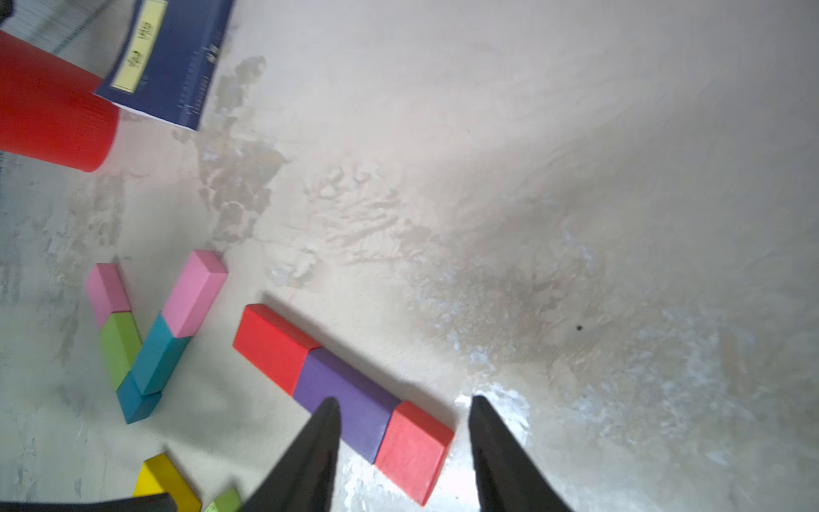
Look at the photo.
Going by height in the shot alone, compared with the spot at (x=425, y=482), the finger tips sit higher.
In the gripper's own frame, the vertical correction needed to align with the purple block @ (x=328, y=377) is 2 in down.
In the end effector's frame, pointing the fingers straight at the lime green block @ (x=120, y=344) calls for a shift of 10 in left and 4 in down.
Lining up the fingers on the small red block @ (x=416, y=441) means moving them 0 in right and 2 in down.
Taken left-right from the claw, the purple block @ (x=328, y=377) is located 2 in left.
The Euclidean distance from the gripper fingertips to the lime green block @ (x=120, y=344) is 12 in.
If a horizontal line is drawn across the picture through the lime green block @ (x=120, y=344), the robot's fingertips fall below it.
